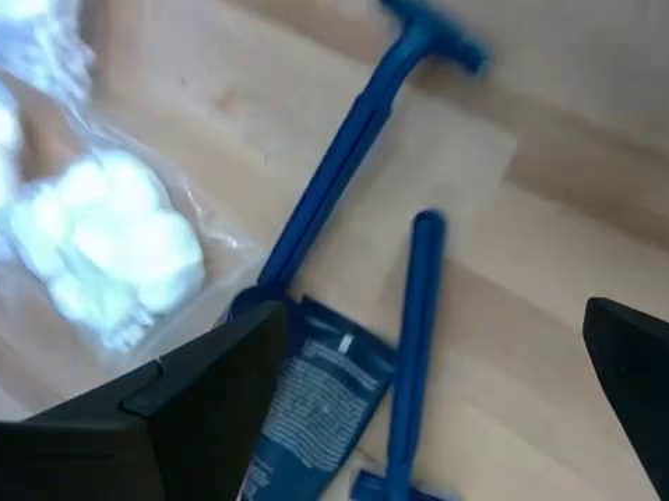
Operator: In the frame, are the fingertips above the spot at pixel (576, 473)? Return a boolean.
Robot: True.
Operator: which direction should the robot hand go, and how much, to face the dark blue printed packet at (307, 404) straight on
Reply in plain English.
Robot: Shift 5 cm left and 6 cm down.
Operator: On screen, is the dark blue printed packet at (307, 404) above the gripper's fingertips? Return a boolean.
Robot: False.
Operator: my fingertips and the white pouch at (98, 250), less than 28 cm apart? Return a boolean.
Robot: true
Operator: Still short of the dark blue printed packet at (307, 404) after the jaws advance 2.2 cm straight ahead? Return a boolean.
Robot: true
